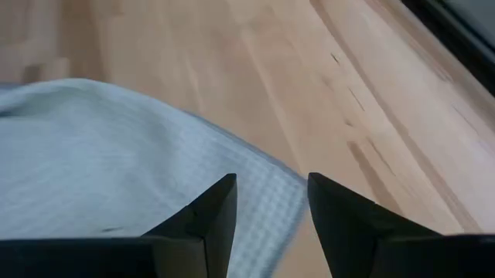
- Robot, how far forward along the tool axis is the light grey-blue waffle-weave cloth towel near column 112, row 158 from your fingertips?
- Approximately 3.5 inches.
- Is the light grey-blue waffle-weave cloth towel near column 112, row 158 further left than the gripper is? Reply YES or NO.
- YES.
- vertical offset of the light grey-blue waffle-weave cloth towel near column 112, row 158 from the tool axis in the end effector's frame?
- Down by 1.2 inches.
